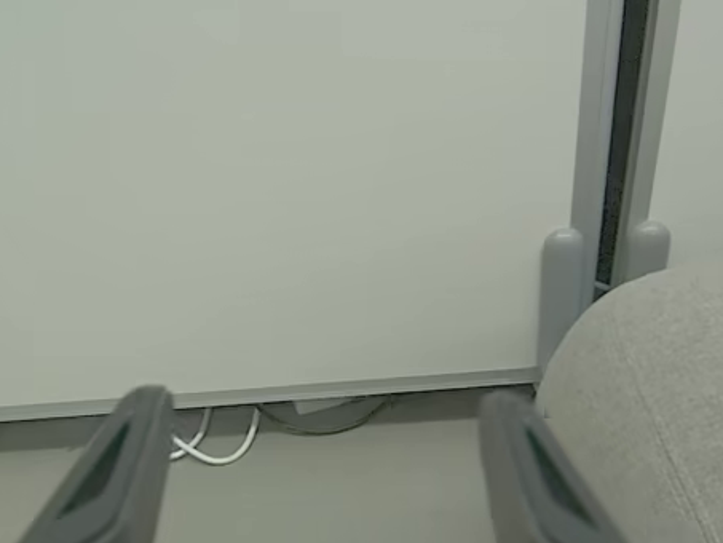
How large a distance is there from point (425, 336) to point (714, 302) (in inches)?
16.32

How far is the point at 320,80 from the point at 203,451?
433 mm

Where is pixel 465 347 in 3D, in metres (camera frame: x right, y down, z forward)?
(0.107, 0.082, 0.825)

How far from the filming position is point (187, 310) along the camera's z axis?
797 mm

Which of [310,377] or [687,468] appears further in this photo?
[310,377]

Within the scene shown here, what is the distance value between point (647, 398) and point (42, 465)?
732 mm

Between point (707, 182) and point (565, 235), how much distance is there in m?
0.135

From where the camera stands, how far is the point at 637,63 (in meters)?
0.699

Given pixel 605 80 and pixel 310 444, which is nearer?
pixel 605 80

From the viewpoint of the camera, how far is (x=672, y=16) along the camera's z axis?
2.213 ft

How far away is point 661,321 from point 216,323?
492 mm

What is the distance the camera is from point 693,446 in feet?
1.116

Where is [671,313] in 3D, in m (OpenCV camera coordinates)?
(0.168, 0.024, 0.434)

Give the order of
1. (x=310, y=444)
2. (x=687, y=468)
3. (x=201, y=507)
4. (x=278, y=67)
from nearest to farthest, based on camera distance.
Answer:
(x=687, y=468)
(x=278, y=67)
(x=201, y=507)
(x=310, y=444)

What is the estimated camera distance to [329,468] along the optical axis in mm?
834

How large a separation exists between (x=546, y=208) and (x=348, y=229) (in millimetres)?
188

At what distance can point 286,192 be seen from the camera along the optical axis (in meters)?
0.741

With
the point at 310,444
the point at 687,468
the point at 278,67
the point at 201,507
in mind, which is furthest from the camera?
the point at 310,444

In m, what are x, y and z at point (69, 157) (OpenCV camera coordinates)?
(-0.269, -0.103, 0.721)

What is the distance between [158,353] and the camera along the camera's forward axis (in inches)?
32.35

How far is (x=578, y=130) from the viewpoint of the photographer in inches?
28.32

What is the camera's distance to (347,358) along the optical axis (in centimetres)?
83.0
